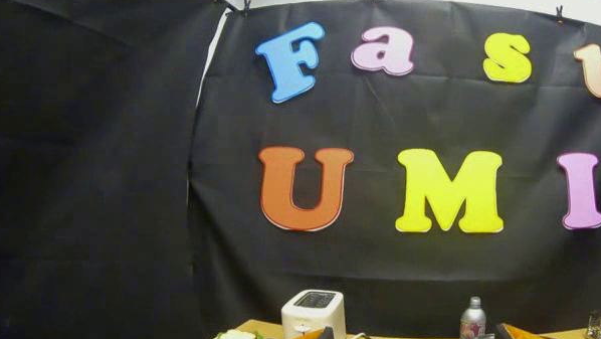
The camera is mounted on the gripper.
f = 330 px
> Depth of the spot at x=462, y=248 from the viewer?
[1] 125.5 centimetres
[2] 84.2 centimetres
[3] 56.5 centimetres
[4] 37.9 centimetres
[2] 84.2 centimetres
> What's the range from the camera to the spot at x=435, y=133?
[1] 182.6 centimetres
[2] 347.6 centimetres
[3] 50.4 centimetres
[4] 95.9 centimetres
[4] 95.9 centimetres
> What's the distance to the spot at x=340, y=184 from the camera position?
[1] 59.5 centimetres
[2] 35.4 centimetres
[3] 100.1 centimetres
[4] 21.0 centimetres
[3] 100.1 centimetres
> Which is closer to where the photo was taken from, the spot at x=158, y=271 or the spot at x=172, y=46?
[1] the spot at x=158, y=271
[2] the spot at x=172, y=46
[1] the spot at x=158, y=271
> Tell me how far into the scene the spot at x=381, y=327 sits, measured from the camera.
[1] 40.5 centimetres
[2] 19.1 centimetres
[3] 182.6 centimetres
[4] 86.0 centimetres
[4] 86.0 centimetres
> What's the depth of the spot at x=412, y=145 in this frame?
[1] 49.7 centimetres
[2] 97.2 centimetres
[2] 97.2 centimetres
